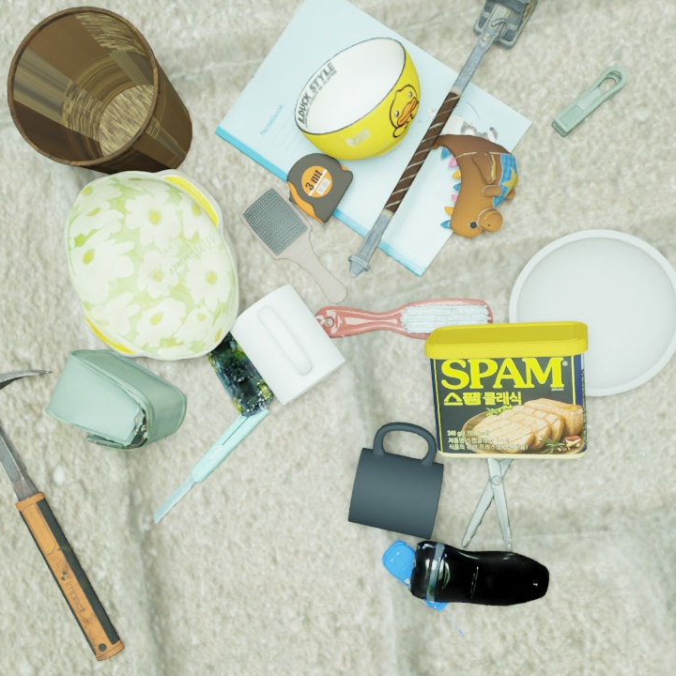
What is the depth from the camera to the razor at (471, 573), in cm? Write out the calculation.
Edges: (412, 568), (548, 586)
True size across the line of sight ~ 12.6 cm
Size in pixels = sqrt((548 - 412)**2 + (586 - 568)**2) = 137 px
Focal length ~ 860 px
Distance from the camera = focal length * true size / size in pixels = 860 * 12.6 / 137 = 79.1 cm
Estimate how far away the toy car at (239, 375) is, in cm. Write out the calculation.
Edges: (217, 346), (262, 410)
True size across the line of sight ~ 7.7 cm
Size in pixels = sqrt((262 - 217)**2 + (410 - 346)**2) = 78 px
Distance from the camera = focal length * true size / size in pixels = 860 * 7.7 / 78 = 84.9 cm
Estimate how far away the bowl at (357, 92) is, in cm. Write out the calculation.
Edges: (297, 99), (420, 99)
True size across the line of sight ~ 11.3 cm
Size in pixels = 420 - 297 = 123 px
Distance from the camera = focal length * true size / size in pixels = 860 * 11.3 / 123 = 79.0 cm
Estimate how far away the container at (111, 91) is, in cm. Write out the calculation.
Edges: (8, 106), (186, 107)
True size across the line of sight ~ 16.4 cm
Size in pixels = sqrt((186 - 8)**2 + (107 - 106)**2) = 178 px
Distance from the camera = focal length * true size / size in pixels = 860 * 16.4 / 178 = 79.2 cm
